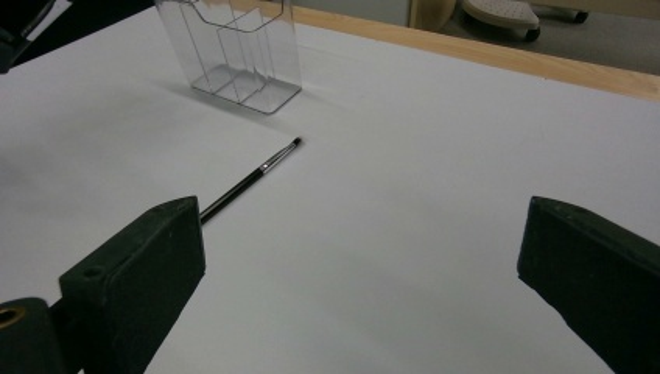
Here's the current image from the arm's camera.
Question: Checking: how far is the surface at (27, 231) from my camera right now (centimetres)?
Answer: It's about 26.3 cm away.

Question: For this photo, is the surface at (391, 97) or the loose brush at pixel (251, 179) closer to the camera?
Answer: The loose brush at pixel (251, 179) is closest.

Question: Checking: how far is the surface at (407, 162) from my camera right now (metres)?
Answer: Estimated at 0.288 m.

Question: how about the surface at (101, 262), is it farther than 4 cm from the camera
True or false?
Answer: True

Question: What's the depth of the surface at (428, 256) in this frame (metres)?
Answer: The surface at (428, 256) sits about 0.227 m away.

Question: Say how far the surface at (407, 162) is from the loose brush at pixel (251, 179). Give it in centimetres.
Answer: About 13.2 cm, straight-line.

